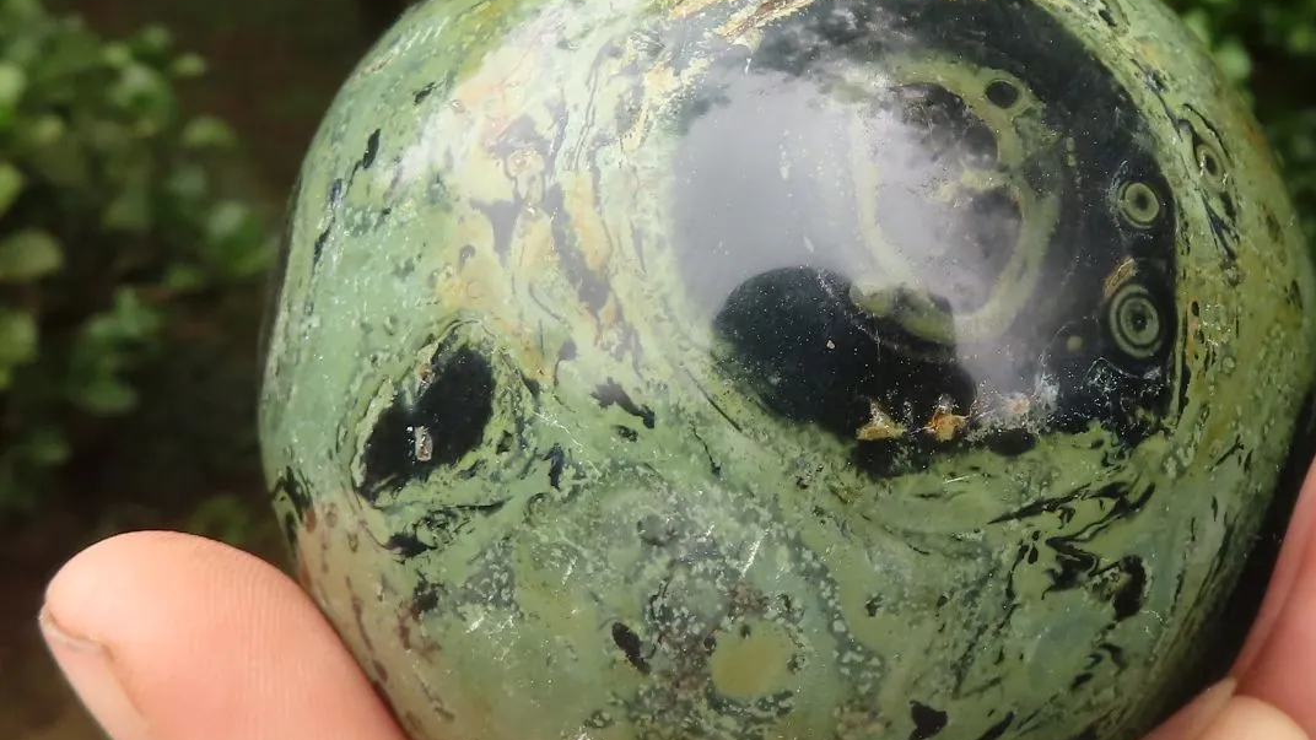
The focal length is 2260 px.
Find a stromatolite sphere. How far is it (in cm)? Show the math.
Pixel: (789, 374)
Edge pixels: (395, 31), (1184, 735)
Size in pixels = √((1184 - 395)² + (735 - 31)²) = 1057 px
True size ≈ 7.7 cm
Depth = focal length × true size / size in pixels = 2260 × 7.7 / 1057 = 16.5 cm
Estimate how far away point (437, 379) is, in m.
0.165
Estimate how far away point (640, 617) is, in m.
0.161
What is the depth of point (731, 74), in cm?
16.3
